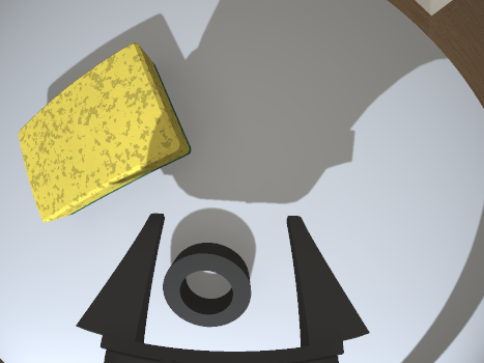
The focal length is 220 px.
Lateral offset, tool tip to the sponge located at (101, 135)? Answer in mm.
Answer: 66 mm to the left.
left/right distance from the fingertips to the roll of tape located at (201, 305)
Answer in mm.
Answer: 14 mm to the left.
For the fingertips, which is closer: point (375, 192) or point (396, 152)?
Answer: Point (375, 192).
Is the target, point (51, 159), left or right of where the fingers are?
Answer: Left.
From where this photo was taken, how far away is the sponge located at (101, 135)? Answer in mm.
Answer: Approximately 105 mm.
Measured only along the gripper's pointing direction, how far away from the fingertips is point (51, 159)? Answer in mm.
Answer: Approximately 13 mm.
